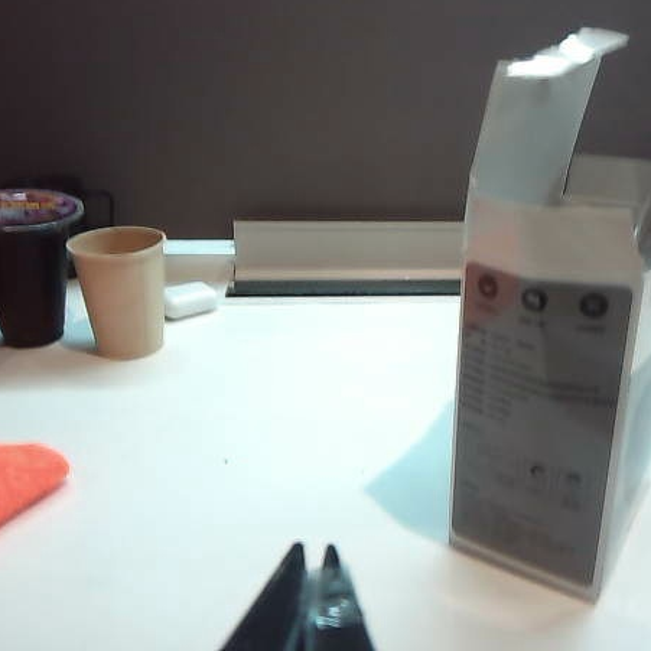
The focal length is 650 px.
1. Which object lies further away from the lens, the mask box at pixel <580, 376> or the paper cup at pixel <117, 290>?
the paper cup
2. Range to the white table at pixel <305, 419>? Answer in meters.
0.461 meters
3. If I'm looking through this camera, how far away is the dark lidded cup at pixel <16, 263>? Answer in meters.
0.505 meters
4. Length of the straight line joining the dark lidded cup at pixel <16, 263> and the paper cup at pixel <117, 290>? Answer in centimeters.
7.9 centimeters
